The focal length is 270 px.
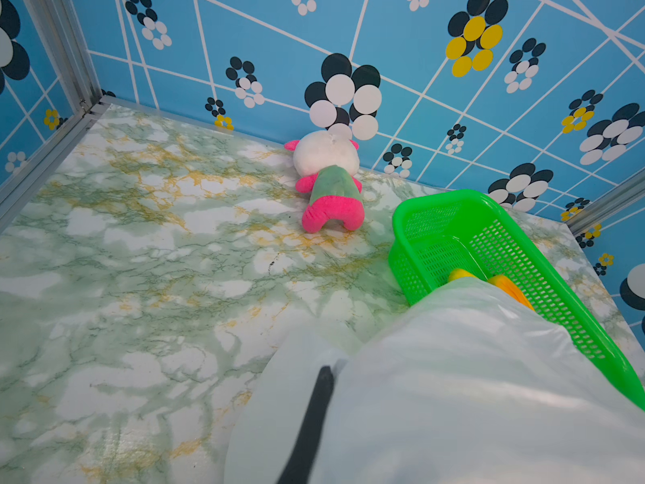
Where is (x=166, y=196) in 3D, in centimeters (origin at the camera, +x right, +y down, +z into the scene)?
(-23.9, -6.7, 42.0)

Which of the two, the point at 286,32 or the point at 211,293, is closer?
the point at 211,293

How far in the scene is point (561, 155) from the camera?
58.6 cm

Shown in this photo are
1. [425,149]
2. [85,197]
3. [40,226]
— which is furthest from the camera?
[425,149]

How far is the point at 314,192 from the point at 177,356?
10.84 inches

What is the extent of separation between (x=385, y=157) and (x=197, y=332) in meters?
0.488

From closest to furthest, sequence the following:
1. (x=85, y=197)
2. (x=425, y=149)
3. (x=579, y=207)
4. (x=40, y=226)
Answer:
(x=40, y=226) → (x=85, y=197) → (x=425, y=149) → (x=579, y=207)

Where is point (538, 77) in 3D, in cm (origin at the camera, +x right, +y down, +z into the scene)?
(39.2, -27.8, 46.1)

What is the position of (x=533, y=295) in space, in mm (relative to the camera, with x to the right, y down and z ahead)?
(364, 86, 462)

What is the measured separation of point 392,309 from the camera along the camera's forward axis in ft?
1.423

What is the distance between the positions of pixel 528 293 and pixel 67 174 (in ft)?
2.453

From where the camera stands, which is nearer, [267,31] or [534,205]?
[267,31]

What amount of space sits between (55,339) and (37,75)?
38.4cm

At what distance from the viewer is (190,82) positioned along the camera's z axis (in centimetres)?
49.0

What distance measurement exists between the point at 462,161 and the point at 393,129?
18.8 cm

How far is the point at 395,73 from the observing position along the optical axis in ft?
1.534

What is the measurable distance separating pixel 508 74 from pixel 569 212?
478 mm

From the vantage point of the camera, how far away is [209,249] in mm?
397

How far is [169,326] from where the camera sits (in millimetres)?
335

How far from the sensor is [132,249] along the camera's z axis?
36.8cm

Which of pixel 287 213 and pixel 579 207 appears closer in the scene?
pixel 287 213

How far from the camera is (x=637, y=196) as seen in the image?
61.9cm

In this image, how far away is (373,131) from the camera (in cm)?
55.7
